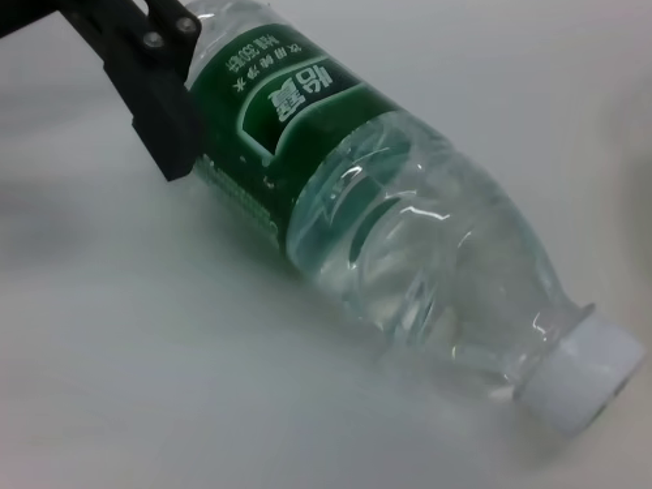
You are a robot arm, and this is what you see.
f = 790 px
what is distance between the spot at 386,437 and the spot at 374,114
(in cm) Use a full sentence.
From the spot at 386,437 to the spot at 374,114 it is 9.4 cm.
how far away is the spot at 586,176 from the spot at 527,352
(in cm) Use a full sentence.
Between the spot at 527,352 and the spot at 586,176, the distance is 11.9 cm.
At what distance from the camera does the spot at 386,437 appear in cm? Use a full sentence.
The spot at 386,437 lies at roughly 23.0 cm from the camera.
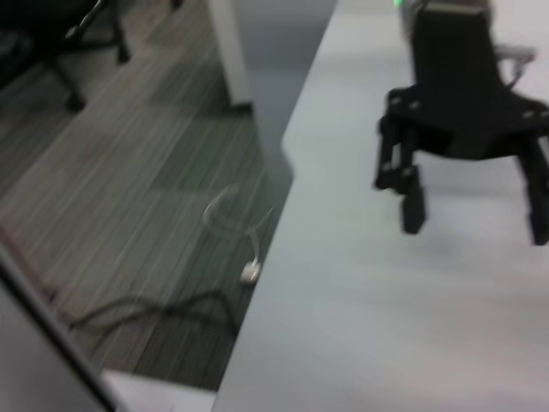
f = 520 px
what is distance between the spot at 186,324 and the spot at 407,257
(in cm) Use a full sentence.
From the spot at 186,324 to the spot at 407,257 it is 99.2 cm.
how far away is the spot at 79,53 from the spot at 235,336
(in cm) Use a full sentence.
Between the spot at 235,336 and the spot at 79,53, the distance is 183.0 cm.
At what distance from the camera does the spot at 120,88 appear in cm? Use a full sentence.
The spot at 120,88 lies at roughly 220.4 cm from the camera.
